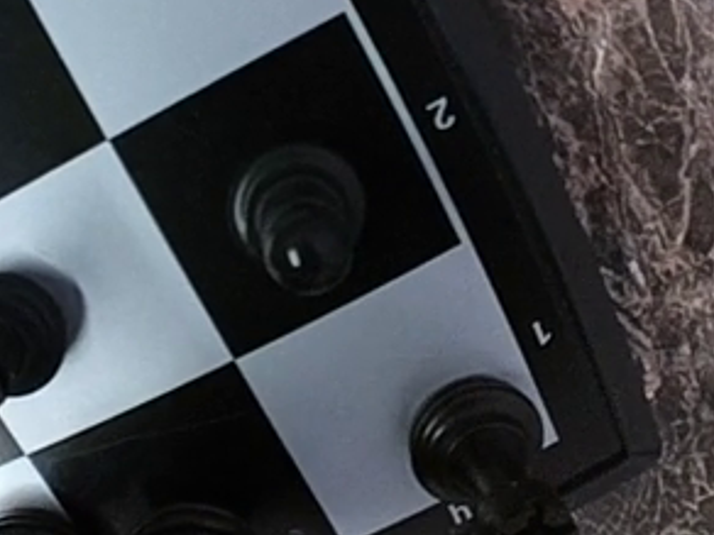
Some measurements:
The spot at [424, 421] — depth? 10.7 centimeters
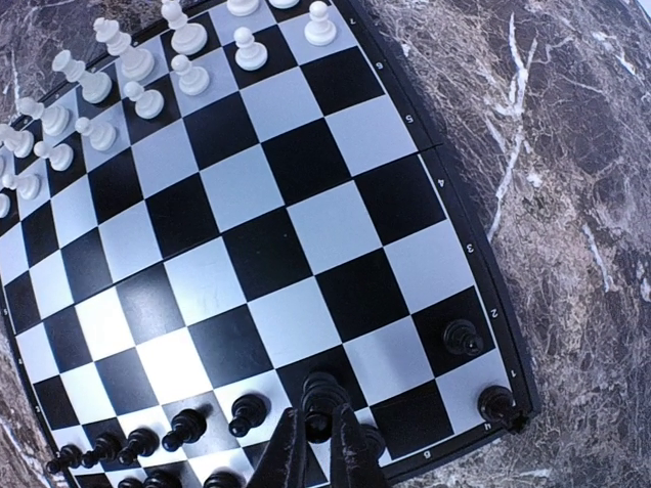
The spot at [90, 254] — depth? 15.4 centimeters
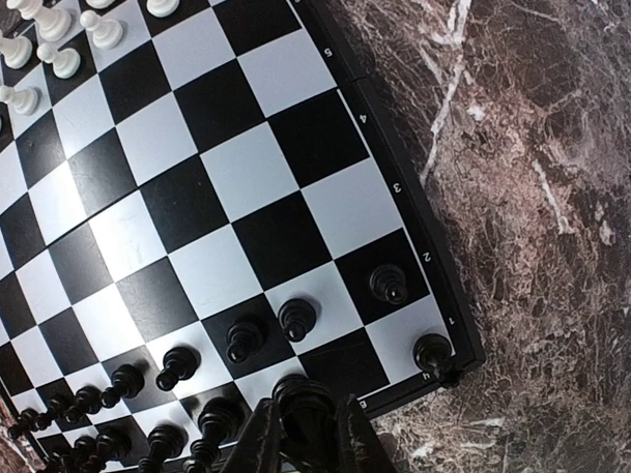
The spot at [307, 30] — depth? 13.7 centimeters
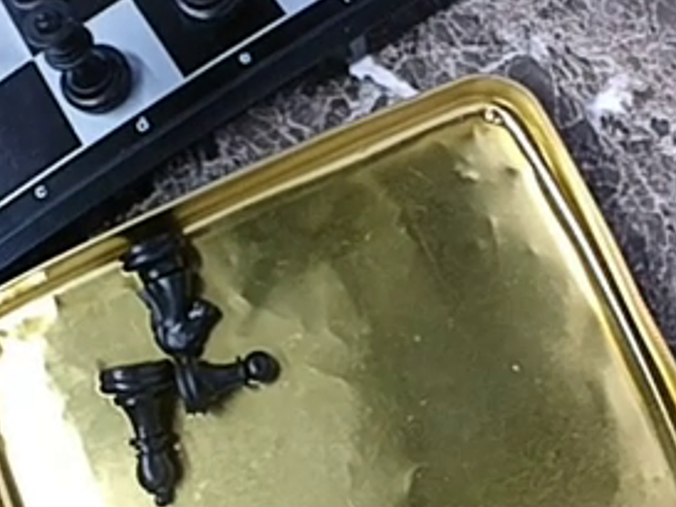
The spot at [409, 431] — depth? 20.7 centimeters
